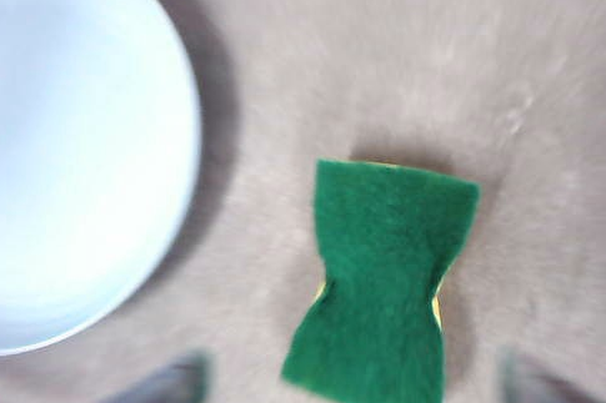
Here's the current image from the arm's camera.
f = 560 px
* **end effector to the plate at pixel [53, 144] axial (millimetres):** 167
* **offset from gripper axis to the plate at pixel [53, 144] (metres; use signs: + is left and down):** 0.150, -0.021
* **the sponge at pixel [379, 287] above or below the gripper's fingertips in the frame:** above
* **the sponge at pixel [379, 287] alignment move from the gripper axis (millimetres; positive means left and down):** -10, 22
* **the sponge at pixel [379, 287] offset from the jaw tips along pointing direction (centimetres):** 9.0
